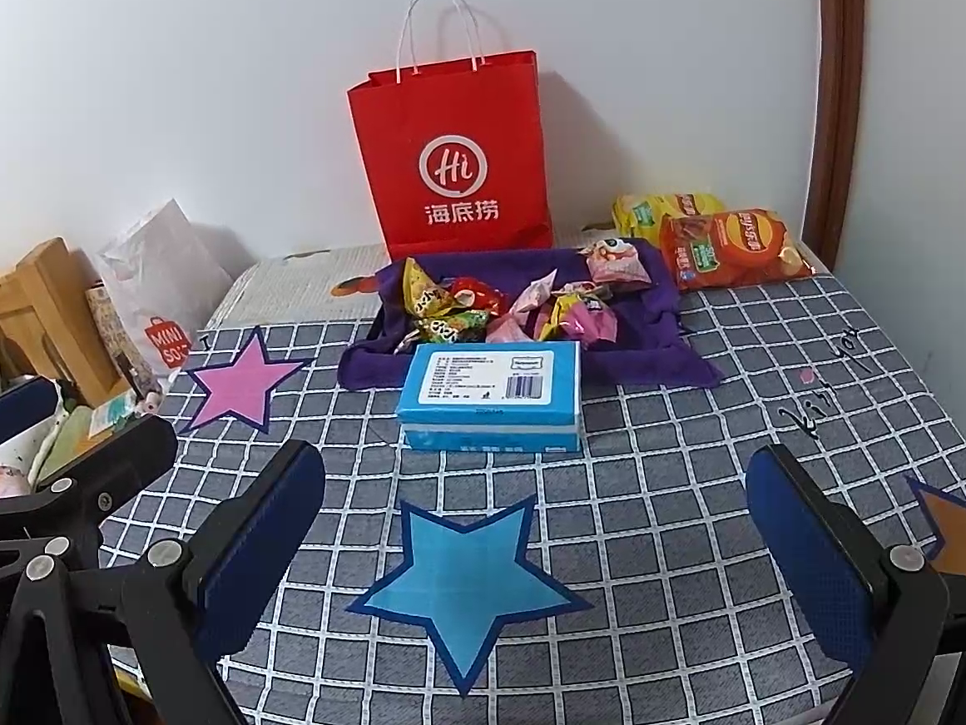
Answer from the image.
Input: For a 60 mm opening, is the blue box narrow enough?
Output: Nope
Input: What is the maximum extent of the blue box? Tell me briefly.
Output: In real life, the blue box is about 154 mm long.
